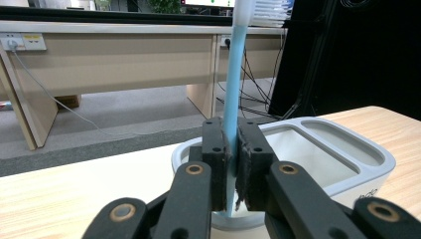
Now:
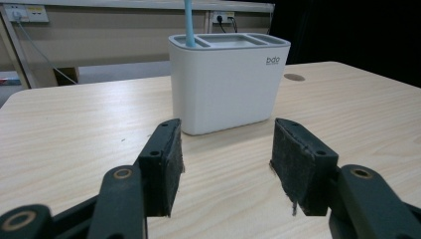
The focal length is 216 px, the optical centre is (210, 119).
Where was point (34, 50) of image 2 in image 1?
[30, 79]
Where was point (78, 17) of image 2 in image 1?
[78, 44]
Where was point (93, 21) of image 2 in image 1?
[94, 47]
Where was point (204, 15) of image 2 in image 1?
[211, 38]
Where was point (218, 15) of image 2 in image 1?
[226, 38]
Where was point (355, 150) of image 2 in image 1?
out of view
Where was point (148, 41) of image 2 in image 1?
[152, 66]
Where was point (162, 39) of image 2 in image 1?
[168, 63]
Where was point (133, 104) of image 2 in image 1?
hidden
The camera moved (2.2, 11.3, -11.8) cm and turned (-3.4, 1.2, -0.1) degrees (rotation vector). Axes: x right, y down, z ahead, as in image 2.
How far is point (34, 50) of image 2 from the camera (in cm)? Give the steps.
In image 1: (30, 79)
Lens distortion: small
Without the rotation = (30, 79) rotated by (3.4, -1.2, 0.1) degrees = (20, 64)
Disparity in x = 20 - 34 = -14 px
Pixels from centre = 20 - 210 = -190 px
Depth = (focal length * move right - pixels from centre * move ahead) / disparity = (216 * 2.2 - (-190) * (-11.8)) / (-14) = (475.2 - 2242) / (-14) = -1766.8 / (-14) = 126.2 cm
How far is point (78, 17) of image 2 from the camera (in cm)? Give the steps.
In image 1: (78, 44)
Lens distortion: small
Without the rotation = (78, 44) rotated by (3.4, -1.2, 0.1) degrees = (69, 28)
Disparity in y = 28 - 17 = 11 px
Pixels from centre = 28 - 119 = -91 px
Depth = (focal length * move down - pixels from centre * move ahead) / disparity = (216 * 11.3 - (-91) * (-11.8)) / 11 = (2440.8 - 1073.8) / 11 = 1367 / 11 = 124.3 cm
